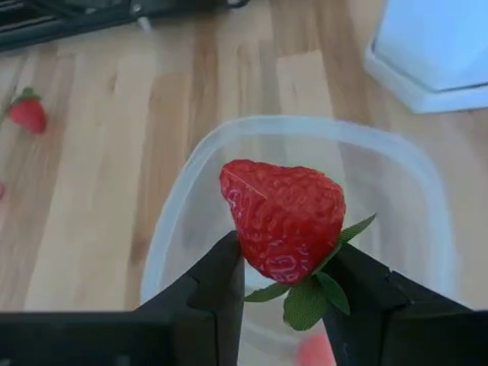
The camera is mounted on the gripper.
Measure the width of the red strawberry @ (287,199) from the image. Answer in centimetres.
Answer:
2.9
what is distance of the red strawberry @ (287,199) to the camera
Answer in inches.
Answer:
3.4
